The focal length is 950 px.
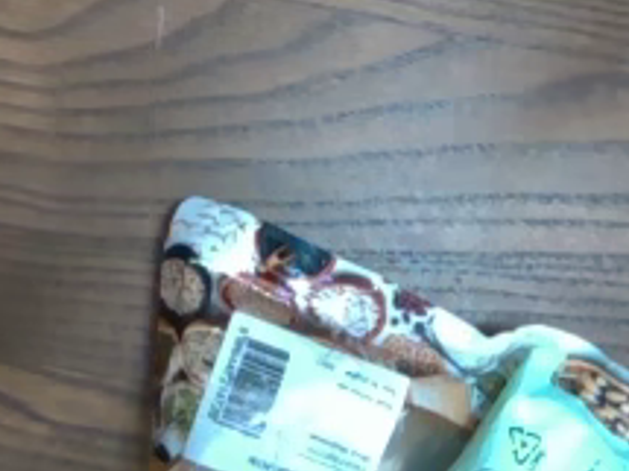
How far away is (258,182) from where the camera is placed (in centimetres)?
27.9

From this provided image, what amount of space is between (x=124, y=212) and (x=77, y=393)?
0.054 metres

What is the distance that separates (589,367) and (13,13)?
0.624 ft

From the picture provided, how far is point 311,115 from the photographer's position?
28.2cm

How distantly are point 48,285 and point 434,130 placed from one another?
0.122 metres

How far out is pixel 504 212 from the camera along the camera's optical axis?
28.8cm

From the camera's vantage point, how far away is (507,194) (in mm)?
288

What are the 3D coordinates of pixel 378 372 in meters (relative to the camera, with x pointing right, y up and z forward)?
(0.015, -0.035, 0.254)

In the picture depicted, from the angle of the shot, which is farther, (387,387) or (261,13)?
(261,13)

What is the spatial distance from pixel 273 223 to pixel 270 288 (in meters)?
0.018

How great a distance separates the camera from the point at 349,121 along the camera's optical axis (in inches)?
11.15

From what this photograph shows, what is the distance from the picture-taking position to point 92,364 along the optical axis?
27.1 centimetres

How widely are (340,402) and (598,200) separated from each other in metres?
0.100

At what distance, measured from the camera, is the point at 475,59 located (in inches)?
11.36

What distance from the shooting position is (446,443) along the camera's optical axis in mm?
254

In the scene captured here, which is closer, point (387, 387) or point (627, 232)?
point (387, 387)

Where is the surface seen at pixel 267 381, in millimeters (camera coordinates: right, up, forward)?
(-13, -37, 245)

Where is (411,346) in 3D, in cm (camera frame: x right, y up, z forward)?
(2.4, -2.9, 25.9)

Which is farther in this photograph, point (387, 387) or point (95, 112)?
point (95, 112)

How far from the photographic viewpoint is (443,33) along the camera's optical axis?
0.288 meters
